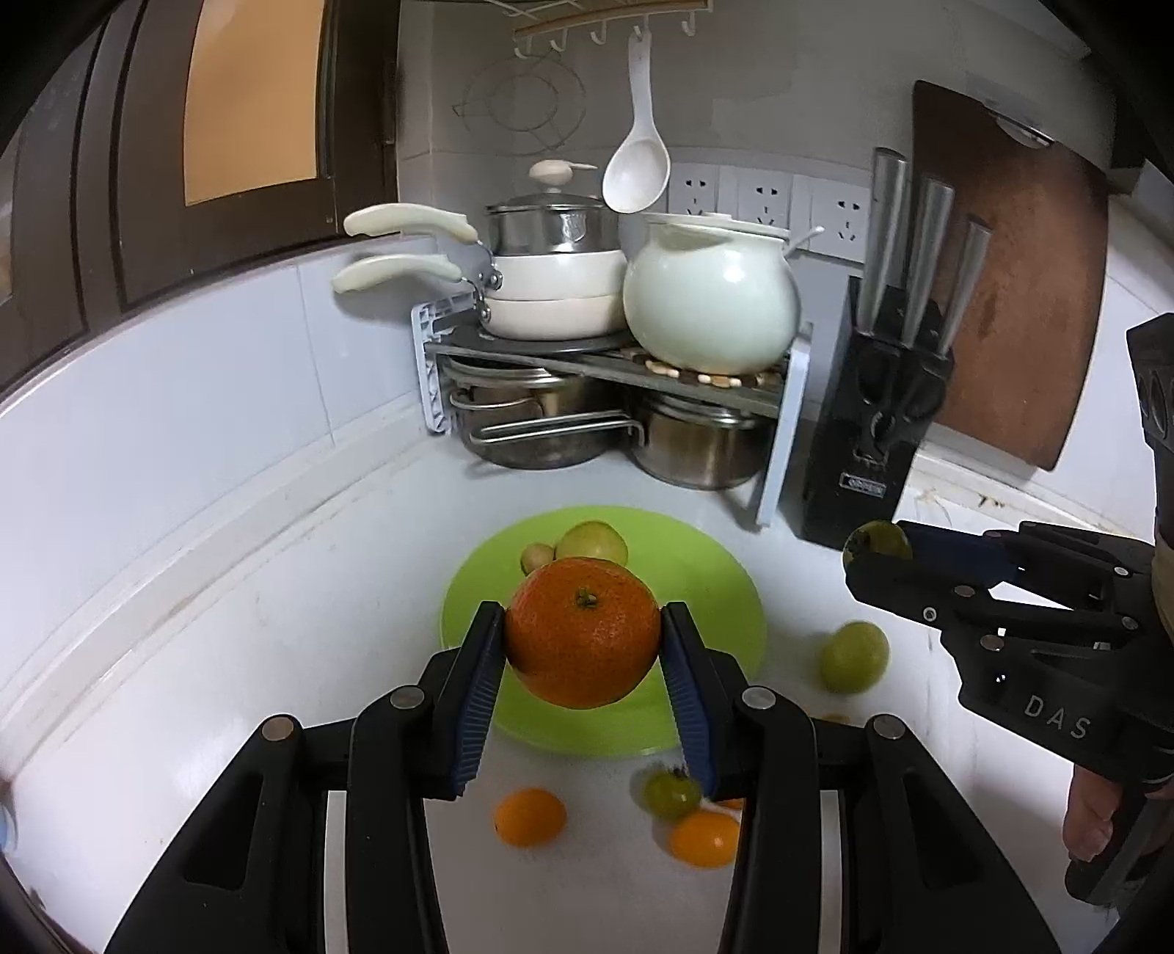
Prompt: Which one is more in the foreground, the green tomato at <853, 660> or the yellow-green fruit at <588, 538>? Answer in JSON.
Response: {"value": "green tomato"}

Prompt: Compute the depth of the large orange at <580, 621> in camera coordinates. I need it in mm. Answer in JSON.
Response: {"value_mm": 100}

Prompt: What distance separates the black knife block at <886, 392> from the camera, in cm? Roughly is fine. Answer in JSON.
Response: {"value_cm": 27}

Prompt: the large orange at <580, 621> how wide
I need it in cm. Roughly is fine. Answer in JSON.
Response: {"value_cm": 4}

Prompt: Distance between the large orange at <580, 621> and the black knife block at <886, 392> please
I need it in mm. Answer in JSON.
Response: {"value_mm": 294}

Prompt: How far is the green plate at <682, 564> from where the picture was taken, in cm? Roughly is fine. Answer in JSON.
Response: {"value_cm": 34}

